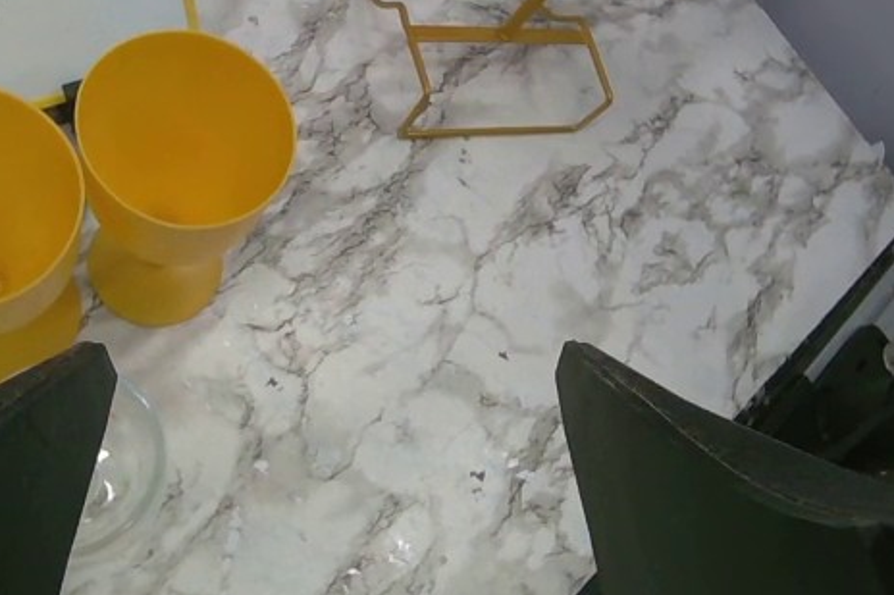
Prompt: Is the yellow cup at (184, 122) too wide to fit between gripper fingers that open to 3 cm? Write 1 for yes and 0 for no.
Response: 1

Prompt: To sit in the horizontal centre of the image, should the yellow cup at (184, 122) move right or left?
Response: right

